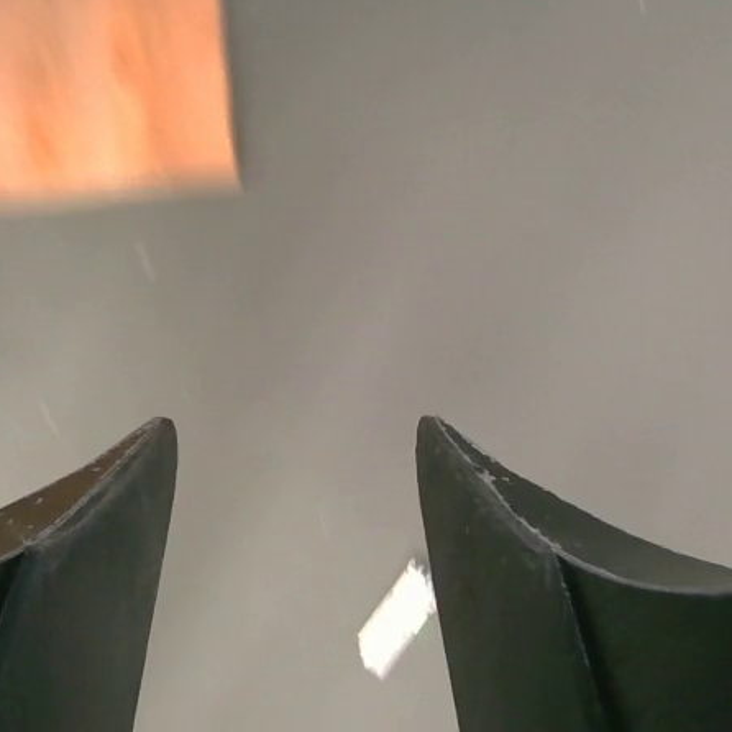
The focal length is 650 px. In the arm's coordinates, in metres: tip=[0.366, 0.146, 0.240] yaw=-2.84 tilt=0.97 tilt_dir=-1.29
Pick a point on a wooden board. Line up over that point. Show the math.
Wooden board: at (22, 74)
Where the gripper would land: (286, 414)
Offset right in the image ≈ -0.156 m
Offset up in the image ≈ 0.195 m
Image right, in the arm's axes = (cos(yaw), sin(yaw)) = (cos(-2.84), sin(-2.84)) = (-0.955, -0.297)
Image up, in the arm's axes = (-sin(yaw), cos(yaw)) = (0.297, -0.955)
Move = offset right · image right + offset up · image up = -0.156 · (-0.955, -0.297) + 0.195 · (0.297, -0.955) = (0.207, -0.140) m
Target = tip + move = (0.366, 0.146) + (0.207, -0.140) = (0.573, 0.006) m
Length of the move = √(0.207² + (-0.140)²) = 0.250 m
Lined up already (within 0.02 m)? 0.250 ≥ 0.02, so no
